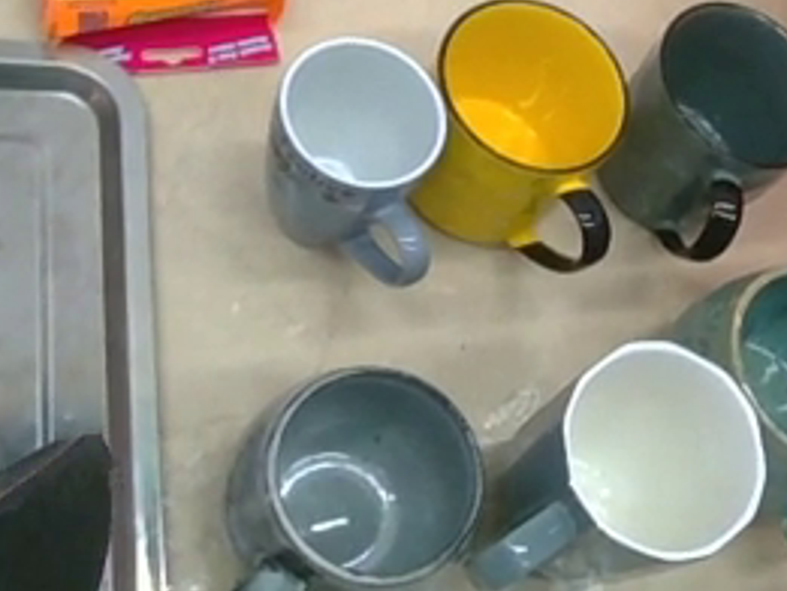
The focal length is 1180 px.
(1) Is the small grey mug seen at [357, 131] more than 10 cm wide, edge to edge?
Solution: no
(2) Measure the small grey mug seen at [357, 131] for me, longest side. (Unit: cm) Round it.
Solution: 9 cm
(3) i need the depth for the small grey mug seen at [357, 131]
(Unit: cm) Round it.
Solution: 49 cm
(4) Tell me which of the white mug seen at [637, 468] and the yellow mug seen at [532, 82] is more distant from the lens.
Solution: the yellow mug
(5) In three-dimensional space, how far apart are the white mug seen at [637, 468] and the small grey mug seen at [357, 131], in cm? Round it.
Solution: 18 cm
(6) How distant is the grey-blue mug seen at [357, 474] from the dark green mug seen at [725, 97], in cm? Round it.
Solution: 27 cm
